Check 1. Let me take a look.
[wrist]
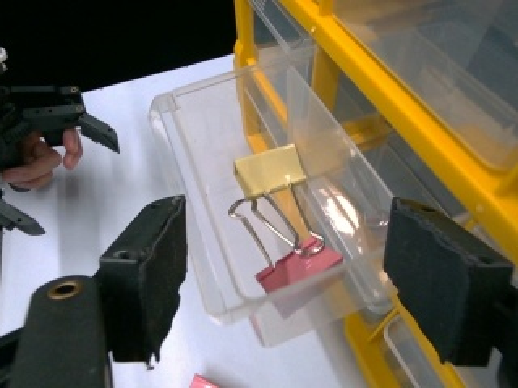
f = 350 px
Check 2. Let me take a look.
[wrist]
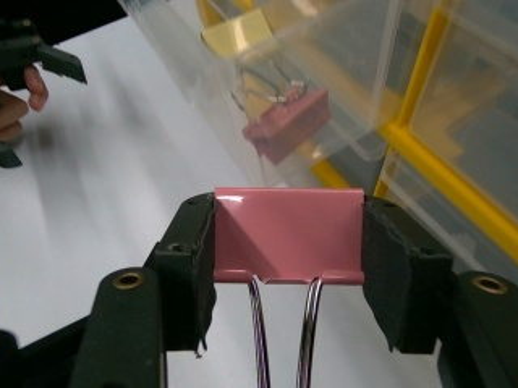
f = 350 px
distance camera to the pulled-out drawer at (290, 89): 0.128 m
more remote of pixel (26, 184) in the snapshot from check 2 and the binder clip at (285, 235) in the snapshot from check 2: pixel (26, 184) in the snapshot from check 2
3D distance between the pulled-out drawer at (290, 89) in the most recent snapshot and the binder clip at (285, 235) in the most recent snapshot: 0.060 m
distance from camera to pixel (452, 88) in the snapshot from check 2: 0.142 m
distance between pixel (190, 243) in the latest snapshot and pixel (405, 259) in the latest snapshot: 0.044 m
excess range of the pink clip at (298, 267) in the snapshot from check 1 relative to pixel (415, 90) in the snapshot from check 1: 0.049 m
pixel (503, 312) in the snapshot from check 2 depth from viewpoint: 0.059 m
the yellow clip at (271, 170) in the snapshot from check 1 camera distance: 0.223 m
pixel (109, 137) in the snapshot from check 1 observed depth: 0.305 m
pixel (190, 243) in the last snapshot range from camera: 0.073 m
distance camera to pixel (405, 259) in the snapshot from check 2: 0.072 m
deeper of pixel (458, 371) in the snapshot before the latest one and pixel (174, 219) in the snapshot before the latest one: pixel (458, 371) in the snapshot before the latest one
